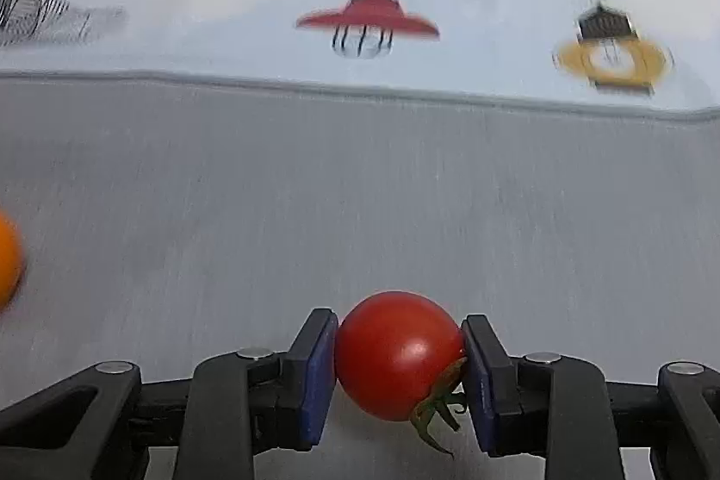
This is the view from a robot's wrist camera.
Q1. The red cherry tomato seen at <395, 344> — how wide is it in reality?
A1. 27mm.

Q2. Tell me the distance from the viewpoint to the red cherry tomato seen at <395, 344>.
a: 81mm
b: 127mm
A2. b: 127mm

